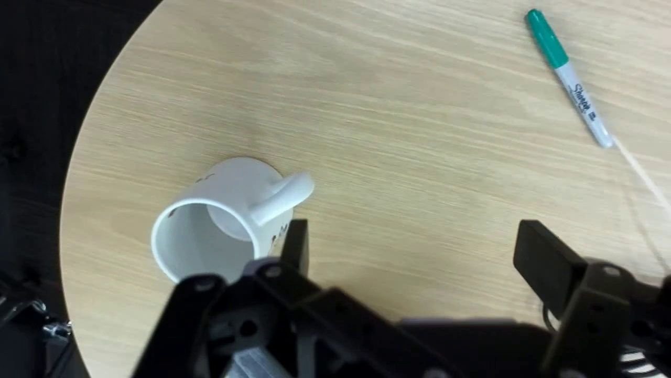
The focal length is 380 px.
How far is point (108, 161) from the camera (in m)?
0.41
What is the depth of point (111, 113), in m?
0.39
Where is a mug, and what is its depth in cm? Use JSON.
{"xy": [239, 180], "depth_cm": 33.5}
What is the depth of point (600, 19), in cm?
31.7
